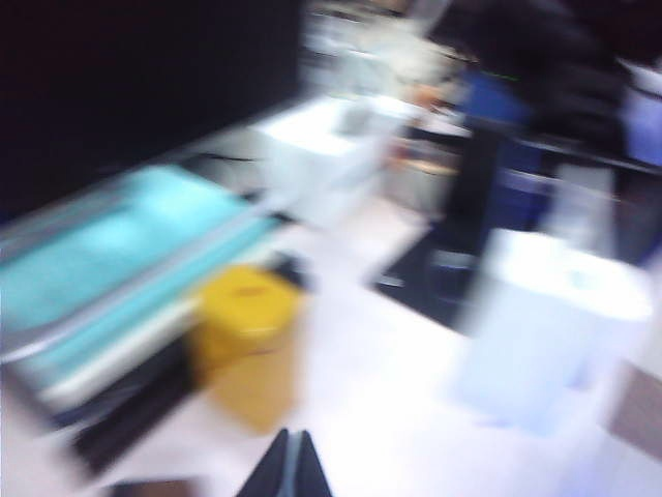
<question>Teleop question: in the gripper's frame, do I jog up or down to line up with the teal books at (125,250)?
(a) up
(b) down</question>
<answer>(b)</answer>
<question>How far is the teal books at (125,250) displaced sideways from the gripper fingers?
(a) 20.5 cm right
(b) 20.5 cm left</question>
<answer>(b)</answer>
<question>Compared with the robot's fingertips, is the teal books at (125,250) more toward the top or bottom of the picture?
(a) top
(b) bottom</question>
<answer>(a)</answer>
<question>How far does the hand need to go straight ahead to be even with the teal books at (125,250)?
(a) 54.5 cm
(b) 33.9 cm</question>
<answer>(b)</answer>
